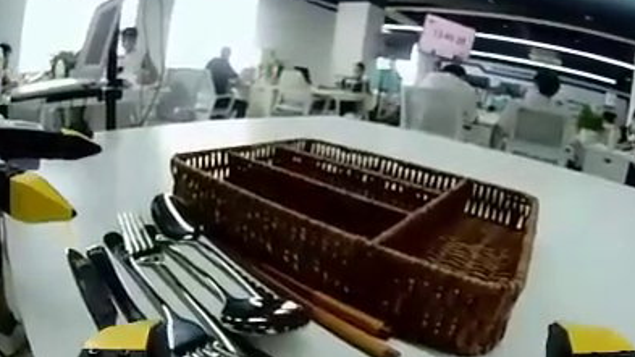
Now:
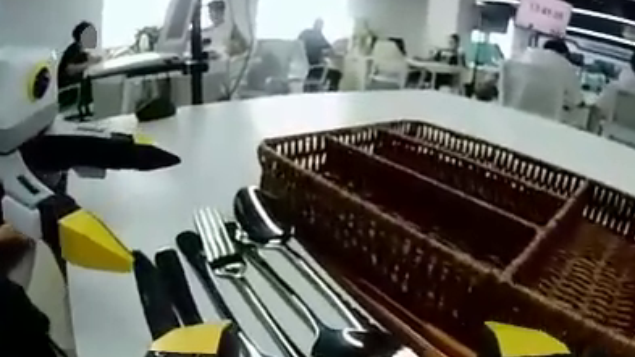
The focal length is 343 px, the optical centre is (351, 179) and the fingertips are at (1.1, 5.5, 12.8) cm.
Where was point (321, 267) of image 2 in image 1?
[227, 256]
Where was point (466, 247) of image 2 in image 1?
[343, 226]
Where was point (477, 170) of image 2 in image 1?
[364, 176]
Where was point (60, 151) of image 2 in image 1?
[3, 141]
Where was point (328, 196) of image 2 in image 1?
[232, 198]
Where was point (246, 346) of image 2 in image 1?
[167, 313]
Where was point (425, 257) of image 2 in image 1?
[310, 236]
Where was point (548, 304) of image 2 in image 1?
[409, 259]
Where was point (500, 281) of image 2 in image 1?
[366, 245]
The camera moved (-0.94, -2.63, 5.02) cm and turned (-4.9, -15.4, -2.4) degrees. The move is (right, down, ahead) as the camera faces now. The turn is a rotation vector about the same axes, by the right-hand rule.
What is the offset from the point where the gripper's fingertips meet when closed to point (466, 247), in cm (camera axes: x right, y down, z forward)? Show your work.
Match in image 1: (343, 226)
Lens distortion: too large to triangulate
Depth: about 26.0 cm
Right of the camera: about 9.2 cm
Down from the camera: about 5.5 cm
Offset = (right, down, depth) - fingertips = (9.2, 5.5, 26.0) - (1.1, 5.5, 12.8) = (8.1, 0.0, 13.2) cm
Between the fingers? no
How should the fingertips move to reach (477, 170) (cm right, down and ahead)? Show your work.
Match in image 1: (364, 176)
Lens distortion: small
With the camera's turn undone = (364, 176) rotated by (4.9, 15.4, 2.4) degrees = (461, 148)
Disparity in y = 148 - 170 = -22 px
Pixels from centre = 148 - 179 = -31 px
Depth = (focal length * move down - pixels from centre * move ahead) / disparity = (343 * (-2.63) - (-31) * 5.02) / (-22) = (-902.09 - (-155.62)) / (-22) = -746.47 / (-22) = 33.9 cm
Right of the camera: about 13.1 cm
Down from the camera: about -1.0 cm
Offset = (right, down, depth) - fingertips = (13.1, -1.0, 33.9) - (1.1, 5.5, 12.8) = (12.0, -6.5, 21.1) cm
Between the fingers? no
